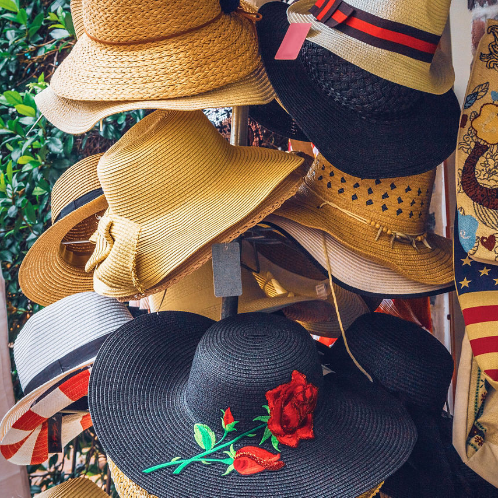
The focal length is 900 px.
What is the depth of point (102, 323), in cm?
166.1
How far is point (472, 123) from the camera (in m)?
1.43
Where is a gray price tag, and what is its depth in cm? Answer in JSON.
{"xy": [227, 269], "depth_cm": 149.3}
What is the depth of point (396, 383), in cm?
147.3
